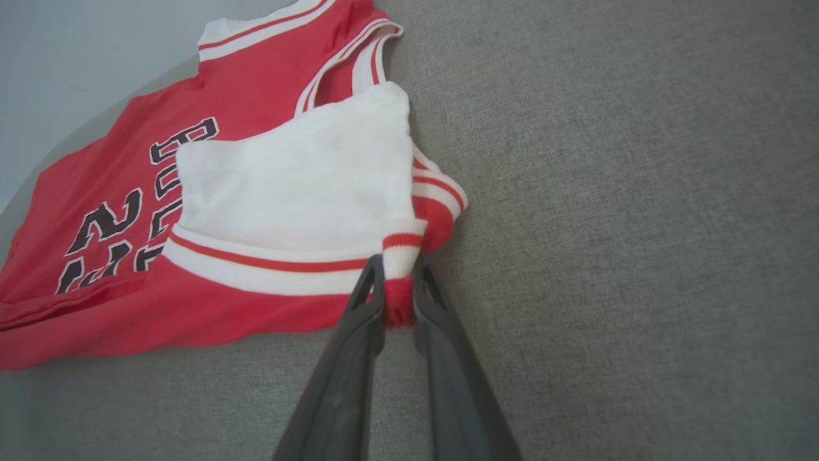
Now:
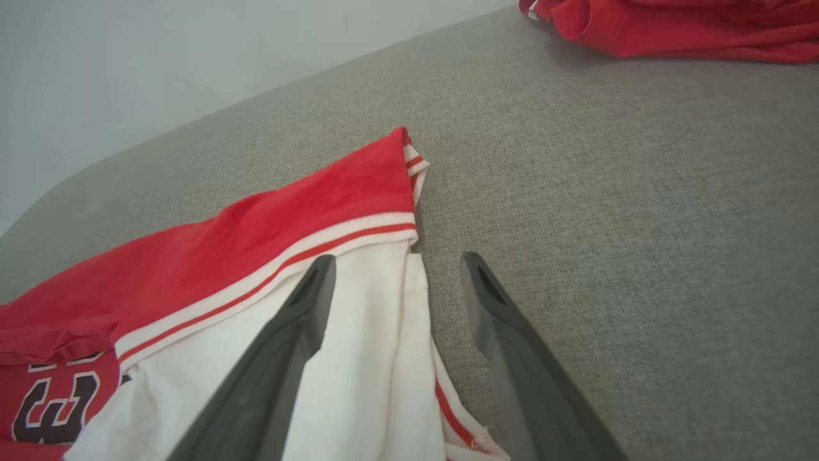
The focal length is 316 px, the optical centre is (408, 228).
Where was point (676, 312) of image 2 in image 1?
[617, 134]
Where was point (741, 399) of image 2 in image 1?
[670, 192]
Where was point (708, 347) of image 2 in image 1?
[643, 155]
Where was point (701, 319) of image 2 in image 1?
[639, 136]
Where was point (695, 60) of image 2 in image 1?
out of view
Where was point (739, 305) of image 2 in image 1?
[674, 121]
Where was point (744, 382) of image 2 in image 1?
[674, 178]
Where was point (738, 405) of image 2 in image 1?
[667, 196]
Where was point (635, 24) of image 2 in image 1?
out of view
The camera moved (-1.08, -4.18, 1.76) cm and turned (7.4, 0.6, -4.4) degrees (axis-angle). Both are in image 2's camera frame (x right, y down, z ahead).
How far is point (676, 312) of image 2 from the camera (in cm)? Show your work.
Same point in image 1: (617, 134)
Lens distortion: small
Without the rotation = (617, 134) rotated by (-7.4, -0.6, 4.4) degrees = (612, 193)
Parallax in y = 193 - 312 = -119 px
Pixels from centre = 193 - 228 = -35 px
Depth = (focal length * move down - pixels from centre * move ahead) / parallax = (316 * (-4.18) - (-35) * 1.76) / (-119) = (-1320.88 - (-61.6)) / (-119) = -1259.28 / (-119) = 10.6 cm
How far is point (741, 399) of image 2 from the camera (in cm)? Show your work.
Same point in image 1: (670, 192)
Lens distortion: too large to triangulate
Depth by eye ≈ 8.6 cm
